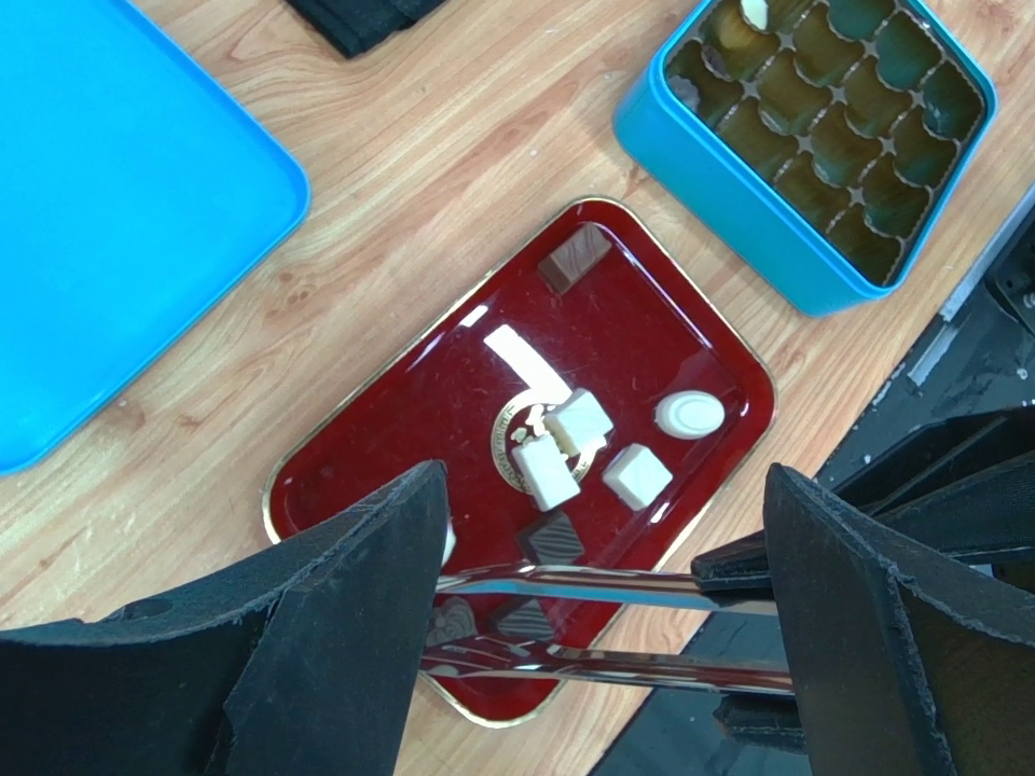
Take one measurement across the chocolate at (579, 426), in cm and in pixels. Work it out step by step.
Actual size: about 3.0 cm
Opposite edges: (557, 445), (603, 408)
Apparent size = sqrt((603 - 557)^2 + (445 - 408)^2) = 59 px
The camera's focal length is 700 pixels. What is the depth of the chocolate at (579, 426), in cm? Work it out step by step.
Depth = focal length * actual size / apparent size = 700 * 3.0 / 59 = 35.6 cm
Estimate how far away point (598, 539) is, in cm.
36.8
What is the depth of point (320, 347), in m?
0.331
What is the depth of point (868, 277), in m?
0.400
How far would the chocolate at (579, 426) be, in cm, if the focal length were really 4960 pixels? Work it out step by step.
Depth = focal length * actual size / apparent size = 4960 * 3.0 / 59 = 252.2 cm
